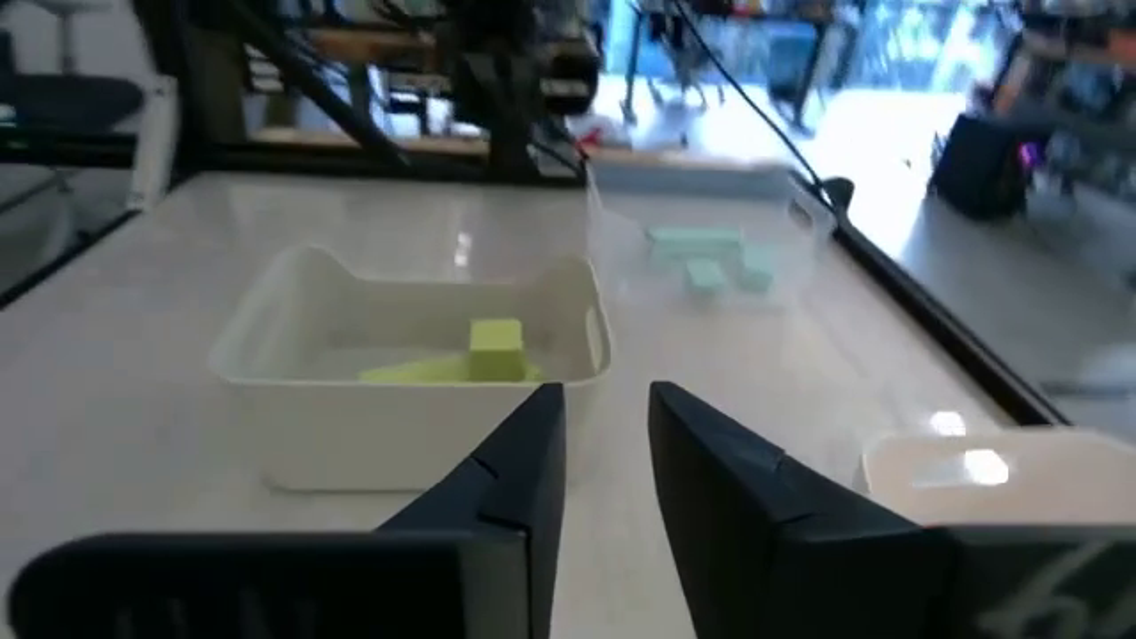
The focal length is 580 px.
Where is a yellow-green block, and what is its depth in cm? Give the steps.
Pixel: (494, 334)
Endpoints: (469, 349), (522, 349)
Size in the image = 522 − 469 = 53 px
Physical size ≈ 2.9 cm
Distance = focal length × physical size / size in the image = 580 × 2.9 / 53 = 31.7 cm
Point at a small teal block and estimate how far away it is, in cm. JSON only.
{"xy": [703, 268], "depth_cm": 51.2}
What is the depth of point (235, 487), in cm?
30.3
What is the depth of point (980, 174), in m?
2.874
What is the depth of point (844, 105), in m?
4.090
